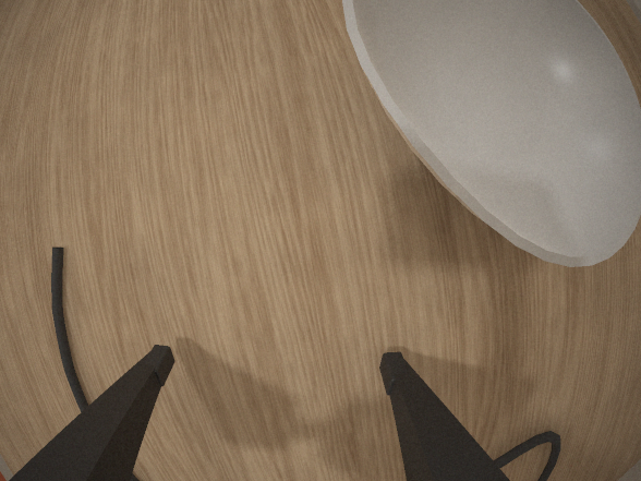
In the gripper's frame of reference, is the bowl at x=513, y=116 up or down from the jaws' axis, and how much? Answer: 0.10 m up
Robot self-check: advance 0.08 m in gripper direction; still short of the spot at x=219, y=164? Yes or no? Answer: no
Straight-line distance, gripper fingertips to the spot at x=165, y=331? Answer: 0.05 m
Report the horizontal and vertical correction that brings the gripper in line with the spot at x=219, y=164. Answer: 0.02 m left / 0.07 m up
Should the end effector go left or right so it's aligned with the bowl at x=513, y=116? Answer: right
